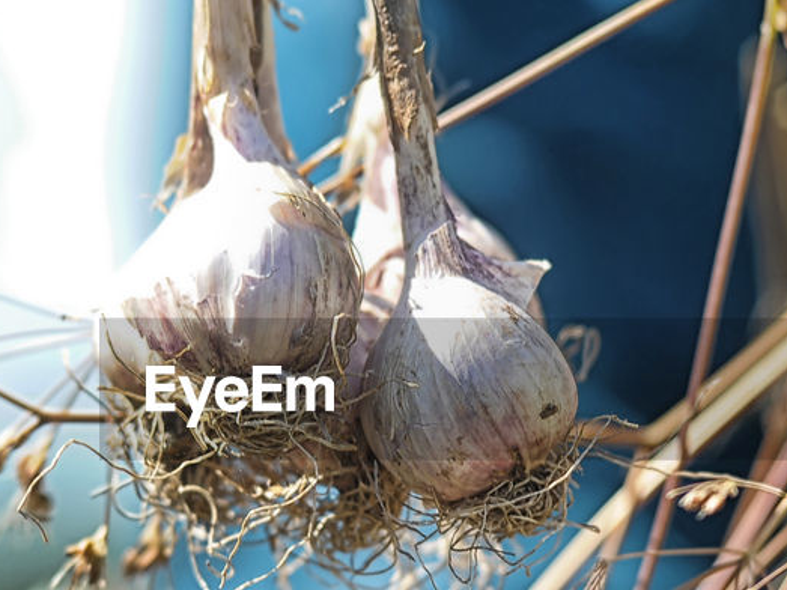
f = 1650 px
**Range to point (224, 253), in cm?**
Somewhere near 30.3 cm.

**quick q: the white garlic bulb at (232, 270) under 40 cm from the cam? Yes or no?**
Yes.

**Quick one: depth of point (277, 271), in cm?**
Looks like 30.0 cm.

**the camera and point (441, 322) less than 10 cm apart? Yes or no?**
No.

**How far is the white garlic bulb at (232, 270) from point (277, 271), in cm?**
Around 0.8 cm.

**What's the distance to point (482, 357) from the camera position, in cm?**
Approximately 30.5 cm.

